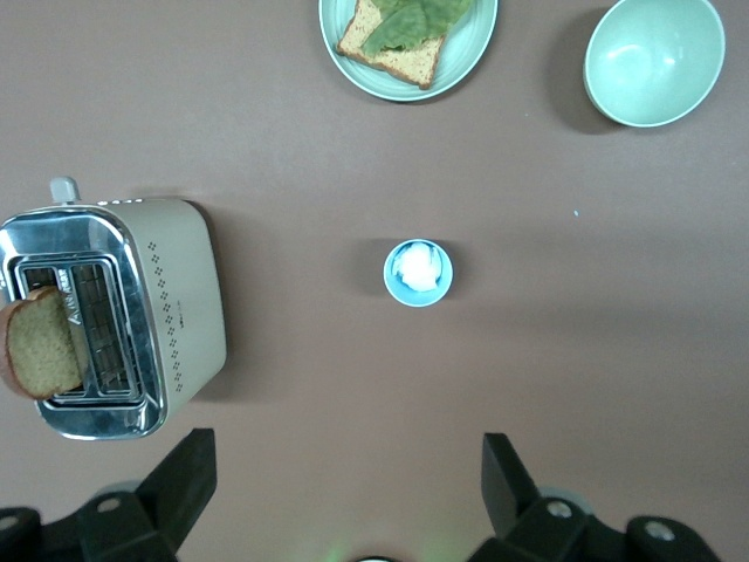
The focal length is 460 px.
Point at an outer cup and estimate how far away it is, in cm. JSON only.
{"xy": [410, 297], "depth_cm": 53.6}
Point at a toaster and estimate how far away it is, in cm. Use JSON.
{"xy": [131, 264], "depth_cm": 44.3}
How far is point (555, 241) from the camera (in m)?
0.566
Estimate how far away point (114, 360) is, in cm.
48.9
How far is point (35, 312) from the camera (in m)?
0.442
